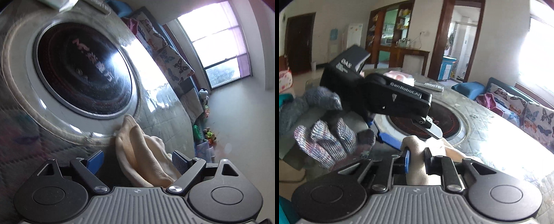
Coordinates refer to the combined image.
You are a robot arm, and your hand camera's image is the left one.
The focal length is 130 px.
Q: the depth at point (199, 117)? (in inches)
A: I'd say 92.0 inches.
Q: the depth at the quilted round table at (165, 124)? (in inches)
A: I'd say 14.4 inches.
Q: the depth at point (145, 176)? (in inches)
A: I'd say 6.4 inches.
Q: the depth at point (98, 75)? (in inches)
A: I'd say 8.1 inches.
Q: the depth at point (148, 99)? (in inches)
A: I'd say 12.7 inches.
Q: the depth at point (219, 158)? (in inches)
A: I'd say 71.6 inches.
